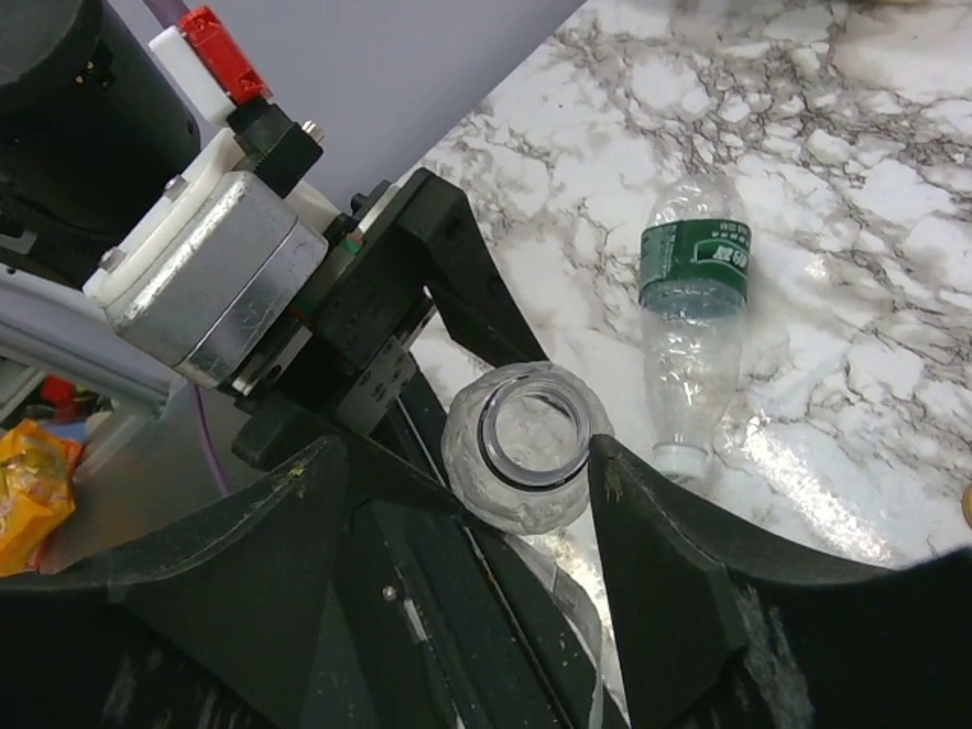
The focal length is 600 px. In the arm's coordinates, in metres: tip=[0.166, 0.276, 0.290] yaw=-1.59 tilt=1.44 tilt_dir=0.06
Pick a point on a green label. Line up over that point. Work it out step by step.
Green label: at (687, 249)
Where the gripper would land: (525, 486)
Offset right in the image ≈ 0.041 m
Offset up in the image ≈ 0.220 m
Image right, in the arm's axes = (cos(yaw), sin(yaw)) = (cos(-1.59), sin(-1.59)) = (-0.019, -1.000)
Image up, in the arm's axes = (-sin(yaw), cos(yaw)) = (1.000, -0.019)
Move = offset right × image right + offset up × image up = 0.041 × (-0.019, -1.000) + 0.220 × (1.000, -0.019) = (0.219, -0.045) m
Target = tip + move = (0.166, 0.276) + (0.219, -0.045) = (0.385, 0.231) m
Distance to move = √(0.219² + (-0.045)²) = 0.224 m
Lined up before moving (within 0.02 m)? 0.224 ≥ 0.02, so no
